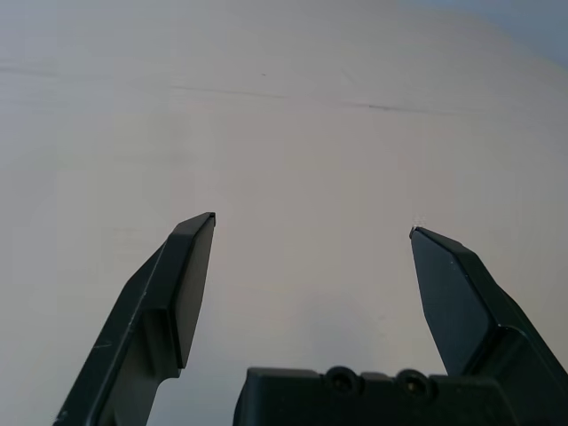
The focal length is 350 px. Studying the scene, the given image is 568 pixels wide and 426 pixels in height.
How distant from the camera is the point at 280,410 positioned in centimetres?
5.5

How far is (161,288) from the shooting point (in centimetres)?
8.1

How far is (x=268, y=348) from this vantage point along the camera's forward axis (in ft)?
0.592
